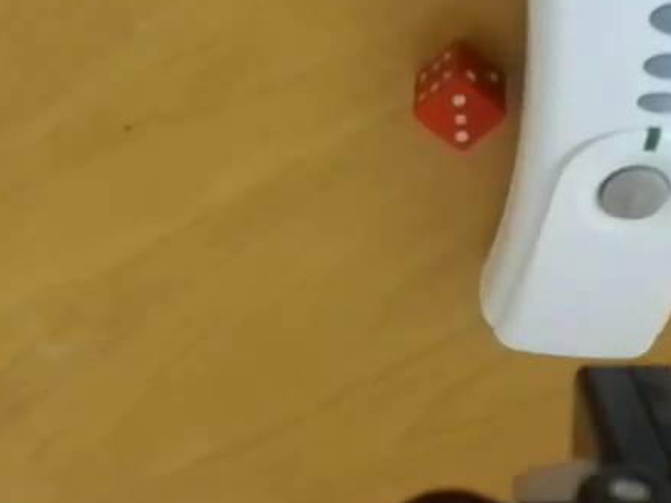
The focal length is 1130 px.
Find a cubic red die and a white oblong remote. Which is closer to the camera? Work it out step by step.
Cubic red die: at (460, 94), depth ≈ 24.5 cm
White oblong remote: at (660, 83), depth ≈ 21.9 cm
Comparison: 21.9 < 24.5
Closer: white oblong remote
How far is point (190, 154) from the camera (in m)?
0.276
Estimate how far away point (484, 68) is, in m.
0.250
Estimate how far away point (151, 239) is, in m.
0.298
